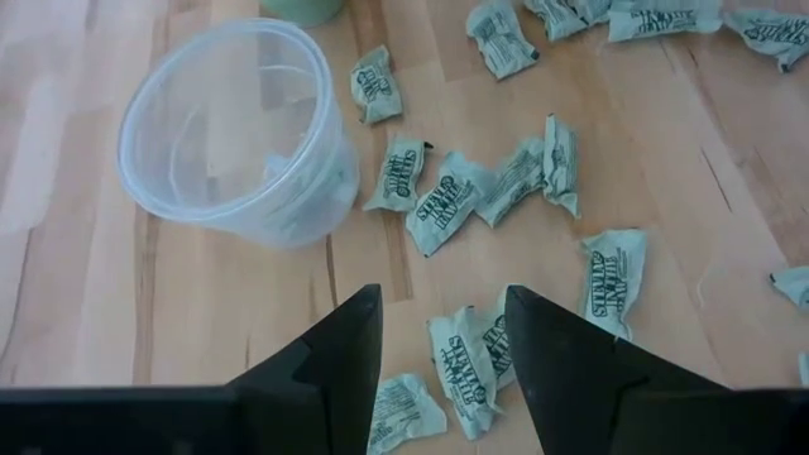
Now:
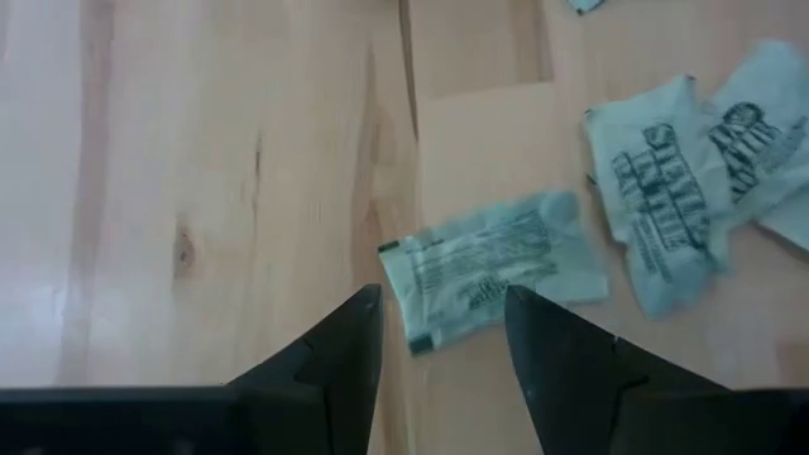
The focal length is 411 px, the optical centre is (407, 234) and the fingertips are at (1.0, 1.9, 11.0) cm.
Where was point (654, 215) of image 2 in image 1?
[459, 384]
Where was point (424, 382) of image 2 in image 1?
out of view
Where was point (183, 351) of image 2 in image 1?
out of view
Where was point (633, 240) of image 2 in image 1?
[453, 398]
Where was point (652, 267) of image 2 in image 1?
[461, 412]
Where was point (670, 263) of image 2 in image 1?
[469, 411]
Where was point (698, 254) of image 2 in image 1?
[481, 406]
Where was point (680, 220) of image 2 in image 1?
[470, 388]
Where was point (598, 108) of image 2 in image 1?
[432, 320]
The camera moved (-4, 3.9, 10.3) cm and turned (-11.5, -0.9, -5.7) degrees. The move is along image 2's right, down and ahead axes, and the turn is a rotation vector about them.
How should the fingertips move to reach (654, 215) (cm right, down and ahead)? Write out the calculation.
Match in image 1: (459, 384)
Lens distortion: small
With the camera's turn undone = (459, 384) rotated by (11.5, 0.9, 5.7) degrees = (452, 301)
Shift in x = 452 - 654 = -202 px
Pixels from centre = 452 - 407 = 45 px
Depth = (focal length · move right - pixels from centre · move ahead) / shift = (411 · (-4) - 45 · 10.3) / (-202) = (-1644 - 463.5) / (-202) = -2107.5 / (-202) = 10.4 cm
Right of the camera = (x - centre x) · depth / focal length = (654 - 407) · 10.4 / 411 = 6.3 cm
Down from the camera = (y - centre y) · depth / focal length = (215 - 234) · 10.4 / 411 = -0.5 cm
Offset = (right, down, depth) - fingertips = (6.3, -0.5, 10.4) - (1.0, 1.9, 11.0) = (5.3, -2.4, -0.6) cm
Between the fingers? no
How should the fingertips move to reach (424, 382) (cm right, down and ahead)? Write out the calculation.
Match in image 1: out of view, so can't triangulate
Depth by eye ≈ 11.7 cm
Right of the camera = (x - centre x) · depth / focal length = (424 - 407) · 11.7 / 411 = 0.5 cm
Down from the camera = (y - centre y) · depth / focal length = (382 - 234) · 11.7 / 411 = 4.2 cm
Offset = (right, down, depth) - fingertips = (0.5, 4.2, 11.7) - (1.0, 1.9, 11.0) = (-0.5, 2.3, 0.7) cm
Between the fingers? no
